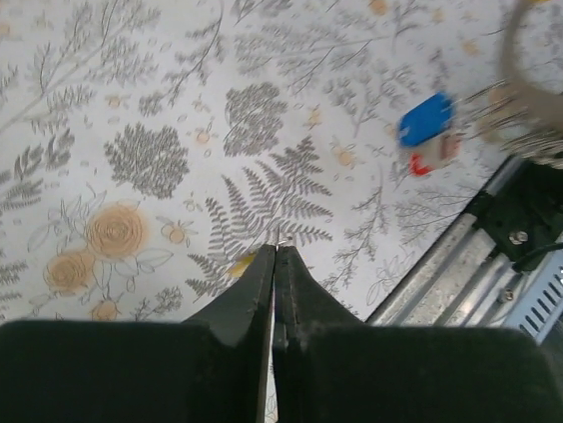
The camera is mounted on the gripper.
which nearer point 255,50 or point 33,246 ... point 33,246
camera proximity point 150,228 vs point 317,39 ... point 150,228
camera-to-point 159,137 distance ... 12 inches
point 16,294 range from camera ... 10 inches
